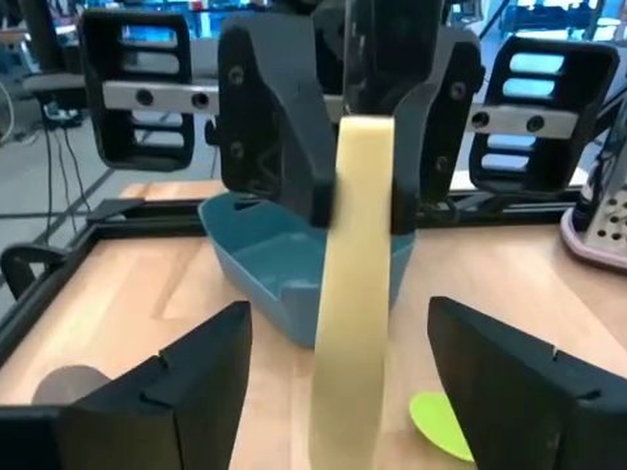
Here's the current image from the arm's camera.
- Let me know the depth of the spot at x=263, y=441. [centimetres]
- 29.7 centimeters
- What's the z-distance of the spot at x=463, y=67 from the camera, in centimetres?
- 14.4 centimeters
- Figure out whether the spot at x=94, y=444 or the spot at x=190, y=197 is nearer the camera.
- the spot at x=94, y=444
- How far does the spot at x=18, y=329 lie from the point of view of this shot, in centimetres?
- 38.1 centimeters
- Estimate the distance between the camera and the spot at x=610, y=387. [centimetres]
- 6.3 centimeters
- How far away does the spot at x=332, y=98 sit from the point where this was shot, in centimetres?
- 15.9 centimeters
